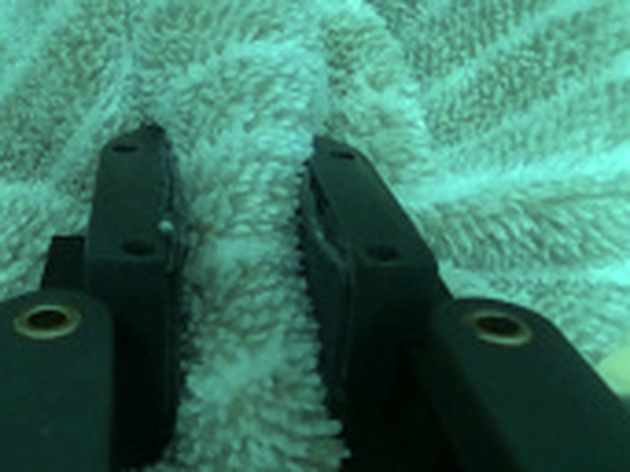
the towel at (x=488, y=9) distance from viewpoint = 5 inches
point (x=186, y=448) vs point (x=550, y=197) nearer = point (x=186, y=448)
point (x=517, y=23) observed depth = 5 inches
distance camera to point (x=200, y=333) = 4 inches
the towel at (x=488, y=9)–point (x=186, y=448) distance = 4 inches
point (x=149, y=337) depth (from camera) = 3 inches
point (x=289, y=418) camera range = 3 inches
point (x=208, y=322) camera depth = 4 inches
